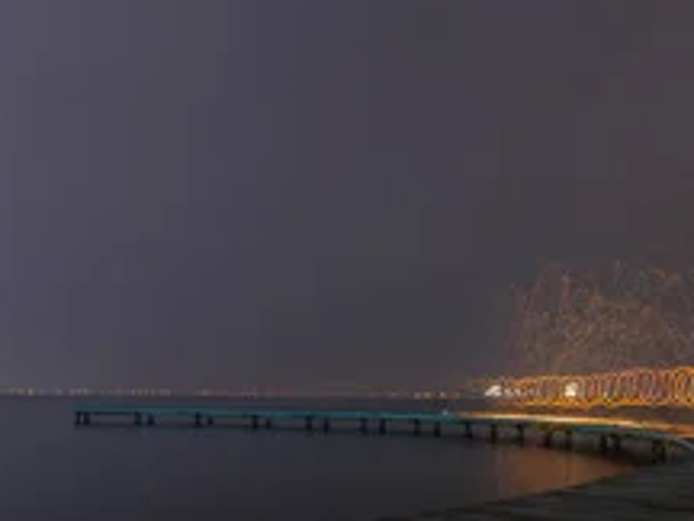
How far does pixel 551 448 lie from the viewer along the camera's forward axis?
41479mm

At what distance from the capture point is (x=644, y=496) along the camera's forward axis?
33.1 feet

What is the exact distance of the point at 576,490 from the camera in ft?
35.1

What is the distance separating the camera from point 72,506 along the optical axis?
22370 millimetres

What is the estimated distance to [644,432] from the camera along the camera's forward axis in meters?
29.8

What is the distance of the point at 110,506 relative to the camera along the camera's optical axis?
22357 mm

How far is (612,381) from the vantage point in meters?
62.8

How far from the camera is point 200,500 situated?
23.6 meters

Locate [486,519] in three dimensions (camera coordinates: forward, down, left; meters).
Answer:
(8.44, 2.99, -1.61)

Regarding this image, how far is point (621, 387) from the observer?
60208 mm
